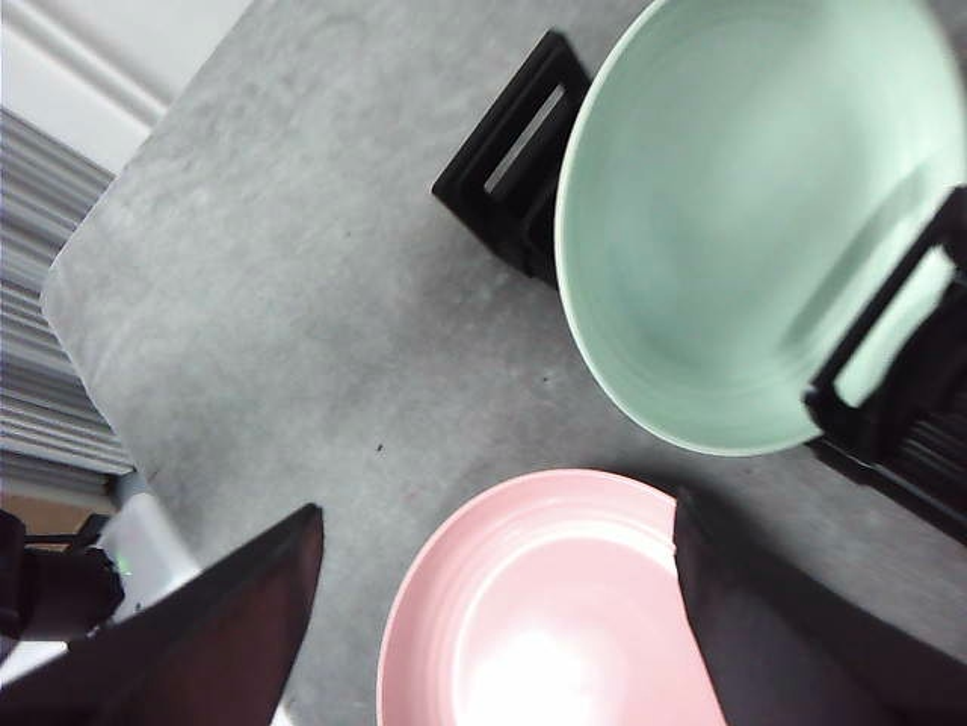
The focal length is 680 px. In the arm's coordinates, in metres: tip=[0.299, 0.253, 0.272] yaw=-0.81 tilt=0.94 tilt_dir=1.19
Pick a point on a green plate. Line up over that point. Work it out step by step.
Green plate: pixel (742, 197)
Where the gripper would land: (754, 631)
Offset right in the picture ~ 0.037 m
Offset up in the picture ~ 0.166 m
Picture right, in the arm's axes = (cos(yaw), sin(yaw)) = (cos(-0.81), sin(-0.81)) = (0.689, -0.724)
Picture up, in the arm's axes = (-sin(yaw), cos(yaw)) = (0.724, 0.689)
Move = offset right * picture right + offset up * picture up = 0.037 * (0.689, -0.724) + 0.166 * (0.724, 0.689) = (0.146, 0.088) m
New position = tip + move = (0.299, 0.253) + (0.146, 0.088) = (0.445, 0.341) m
Length of the move = sqrt(0.146**2 + 0.088**2) = 0.170 m
Lined up to begin with (within 0.02 m)? 0.170 >= 0.02, so no
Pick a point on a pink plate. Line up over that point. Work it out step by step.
Pink plate: pixel (531, 636)
Where the gripper would land: (754, 631)
Offset right in the picture ~ -0.109 m
Offset up in the picture ~ 0.000 m
Picture right, in the arm's axes = (cos(yaw), sin(yaw)) = (cos(-0.81), sin(-0.81)) = (0.689, -0.724)
Picture up, in the arm's axes = (-sin(yaw), cos(yaw)) = (0.724, 0.689)
Move = offset right * picture right + offset up * picture up = -0.109 * (0.689, -0.724) + 0.000 * (0.724, 0.689) = (-0.075, 0.079) m
New position = tip + move = (0.299, 0.253) + (-0.075, 0.079) = (0.224, 0.332) m
Length of the move = sqrt((-0.075)**2 + 0.079**2) = 0.109 m
Lined up to begin with (within 0.02 m)? 0.109 >= 0.02, so no
